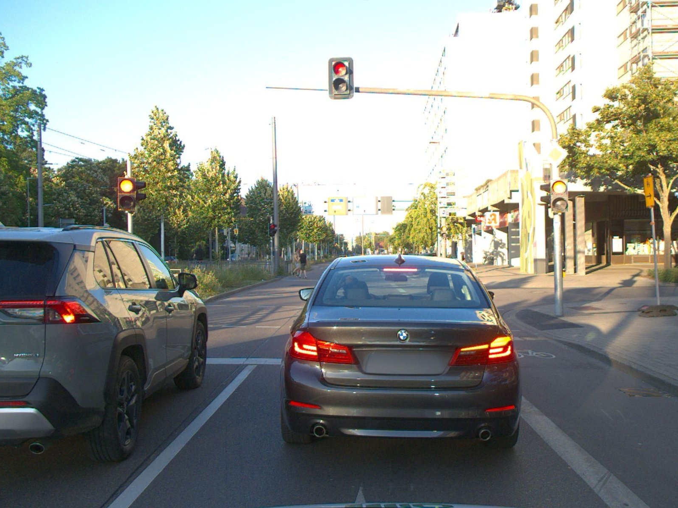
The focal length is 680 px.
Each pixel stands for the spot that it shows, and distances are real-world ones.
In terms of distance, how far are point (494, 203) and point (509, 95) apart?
37.5m

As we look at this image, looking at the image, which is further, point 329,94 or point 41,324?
point 329,94

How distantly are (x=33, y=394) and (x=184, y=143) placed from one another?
77.4ft

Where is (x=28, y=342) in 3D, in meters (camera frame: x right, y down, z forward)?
(-1.88, 0.51, 4.23)

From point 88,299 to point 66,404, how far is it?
65 cm

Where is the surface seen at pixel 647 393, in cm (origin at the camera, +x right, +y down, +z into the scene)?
(347, 150, 758)

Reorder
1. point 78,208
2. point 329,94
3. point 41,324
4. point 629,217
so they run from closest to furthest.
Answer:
point 41,324 → point 329,94 → point 629,217 → point 78,208

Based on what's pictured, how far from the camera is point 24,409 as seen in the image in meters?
4.02

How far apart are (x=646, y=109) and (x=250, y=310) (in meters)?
24.6

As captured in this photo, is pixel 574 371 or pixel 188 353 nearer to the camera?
pixel 188 353

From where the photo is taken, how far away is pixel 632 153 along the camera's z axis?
103 feet

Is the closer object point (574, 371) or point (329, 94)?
point (574, 371)

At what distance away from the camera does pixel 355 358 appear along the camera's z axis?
4.54 m

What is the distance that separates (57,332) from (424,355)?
2309 mm

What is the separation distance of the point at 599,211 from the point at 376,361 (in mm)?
48434

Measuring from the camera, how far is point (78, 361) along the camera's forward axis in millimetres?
4317

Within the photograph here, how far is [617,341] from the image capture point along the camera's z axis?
424 inches

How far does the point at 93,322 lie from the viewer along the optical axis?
14.8 ft

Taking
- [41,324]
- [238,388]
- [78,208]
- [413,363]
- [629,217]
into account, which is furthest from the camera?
[78,208]

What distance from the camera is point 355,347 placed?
4565 mm

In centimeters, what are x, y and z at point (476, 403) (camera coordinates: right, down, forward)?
(88, 91, 434)

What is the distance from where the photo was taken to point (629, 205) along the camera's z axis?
47.1m

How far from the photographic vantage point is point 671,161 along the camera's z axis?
104ft
